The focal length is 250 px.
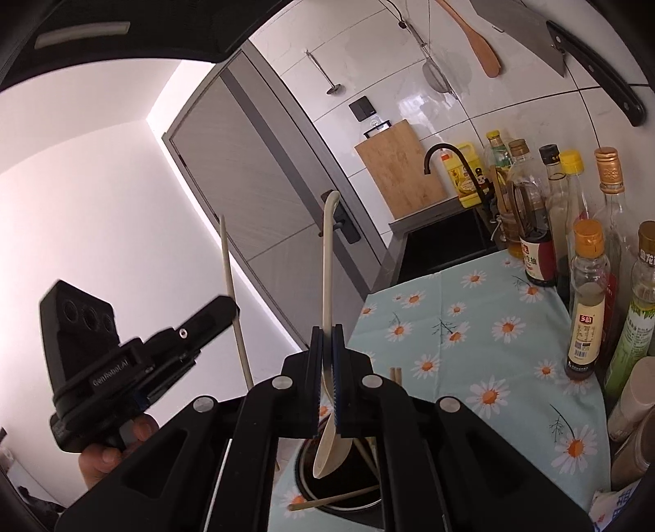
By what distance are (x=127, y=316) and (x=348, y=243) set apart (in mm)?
1225

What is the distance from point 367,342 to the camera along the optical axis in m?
0.532

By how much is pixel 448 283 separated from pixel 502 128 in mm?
430

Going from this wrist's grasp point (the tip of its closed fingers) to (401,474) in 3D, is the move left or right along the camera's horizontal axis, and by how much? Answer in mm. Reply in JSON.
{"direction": "right", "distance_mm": 16}

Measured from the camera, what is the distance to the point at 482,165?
76.1 cm

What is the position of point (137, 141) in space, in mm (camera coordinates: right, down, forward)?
(-1281, -881, 1182)

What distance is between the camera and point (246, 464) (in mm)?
44

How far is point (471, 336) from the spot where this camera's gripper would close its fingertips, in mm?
355

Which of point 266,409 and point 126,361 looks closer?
point 266,409

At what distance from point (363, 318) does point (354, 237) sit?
658mm

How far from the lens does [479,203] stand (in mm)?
816

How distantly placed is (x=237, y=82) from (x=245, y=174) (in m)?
0.531

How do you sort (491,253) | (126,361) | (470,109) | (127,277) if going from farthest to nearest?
(127,277) > (470,109) > (491,253) > (126,361)

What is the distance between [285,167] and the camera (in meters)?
1.162

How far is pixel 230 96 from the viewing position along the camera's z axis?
40.67 inches

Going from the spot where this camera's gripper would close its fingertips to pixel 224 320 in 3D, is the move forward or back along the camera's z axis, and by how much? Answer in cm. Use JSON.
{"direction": "forward", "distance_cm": 2.3}

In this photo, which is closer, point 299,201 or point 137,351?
point 137,351

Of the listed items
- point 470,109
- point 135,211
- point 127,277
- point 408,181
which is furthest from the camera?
point 135,211

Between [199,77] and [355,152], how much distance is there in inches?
40.98

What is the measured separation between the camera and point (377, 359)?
46.4cm

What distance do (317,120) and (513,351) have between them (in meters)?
1.087

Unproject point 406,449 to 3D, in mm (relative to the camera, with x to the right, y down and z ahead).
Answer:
(20, 45, 49)

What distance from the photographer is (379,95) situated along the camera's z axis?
0.813 m

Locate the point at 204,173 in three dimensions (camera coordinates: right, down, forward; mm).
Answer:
(-742, -598, 1337)

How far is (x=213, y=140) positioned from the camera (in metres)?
1.204

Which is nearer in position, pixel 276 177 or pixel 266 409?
pixel 266 409

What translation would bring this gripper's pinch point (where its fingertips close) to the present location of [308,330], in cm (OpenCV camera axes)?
(-11.4, 37.5, 156.4)
